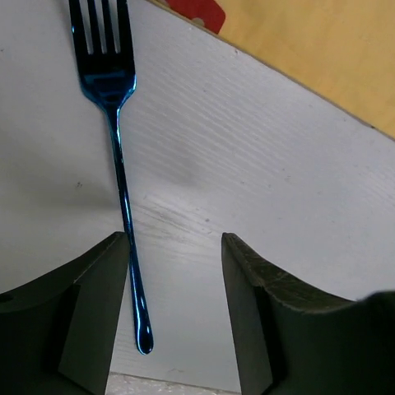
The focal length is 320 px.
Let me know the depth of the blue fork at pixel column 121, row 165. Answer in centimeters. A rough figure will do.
15
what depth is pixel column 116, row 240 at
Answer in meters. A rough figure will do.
0.13
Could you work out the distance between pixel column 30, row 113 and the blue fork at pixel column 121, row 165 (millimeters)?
44
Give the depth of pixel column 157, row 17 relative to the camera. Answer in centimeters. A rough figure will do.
13
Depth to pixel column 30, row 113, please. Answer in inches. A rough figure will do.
5
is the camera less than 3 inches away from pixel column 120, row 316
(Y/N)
N.
